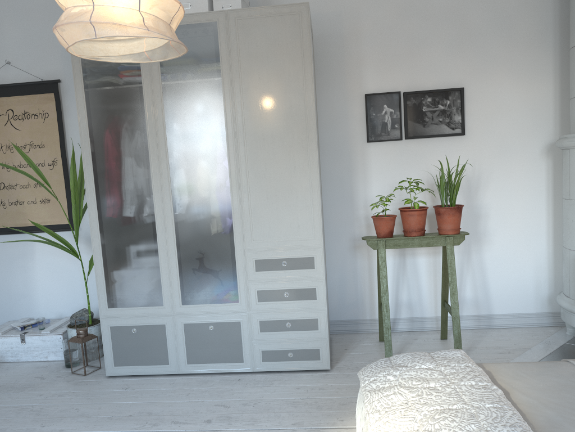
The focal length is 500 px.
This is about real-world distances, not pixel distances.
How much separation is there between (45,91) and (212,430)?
2776 mm

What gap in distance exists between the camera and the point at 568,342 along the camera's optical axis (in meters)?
3.25

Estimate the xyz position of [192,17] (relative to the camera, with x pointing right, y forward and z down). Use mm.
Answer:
(-547, 2879, -1198)

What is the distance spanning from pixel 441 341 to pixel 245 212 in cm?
164

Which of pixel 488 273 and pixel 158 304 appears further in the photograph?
pixel 158 304

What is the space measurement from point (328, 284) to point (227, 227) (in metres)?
1.81

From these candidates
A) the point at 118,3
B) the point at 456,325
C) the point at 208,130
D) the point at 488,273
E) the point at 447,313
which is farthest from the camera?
the point at 208,130

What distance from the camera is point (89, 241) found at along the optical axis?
153 inches

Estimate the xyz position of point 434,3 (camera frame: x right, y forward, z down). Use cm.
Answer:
(102, 346, -154)

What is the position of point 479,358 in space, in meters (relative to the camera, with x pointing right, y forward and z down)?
(1.20, 3.11, 0.83)

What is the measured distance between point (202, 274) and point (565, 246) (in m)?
3.50

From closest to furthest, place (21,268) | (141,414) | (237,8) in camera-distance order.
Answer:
(141,414), (237,8), (21,268)

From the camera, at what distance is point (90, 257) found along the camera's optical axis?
153 inches

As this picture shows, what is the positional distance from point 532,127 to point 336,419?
8.00 feet

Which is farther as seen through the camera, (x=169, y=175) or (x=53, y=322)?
(x=53, y=322)

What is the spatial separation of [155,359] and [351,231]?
5.34 feet

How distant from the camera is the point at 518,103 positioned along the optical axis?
3.49 meters

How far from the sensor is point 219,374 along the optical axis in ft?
10.3

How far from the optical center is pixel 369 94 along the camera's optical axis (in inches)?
140

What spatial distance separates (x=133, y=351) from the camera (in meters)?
3.16

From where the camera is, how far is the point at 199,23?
6.15 m

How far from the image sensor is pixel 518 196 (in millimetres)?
3562

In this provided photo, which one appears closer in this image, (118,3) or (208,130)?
(118,3)
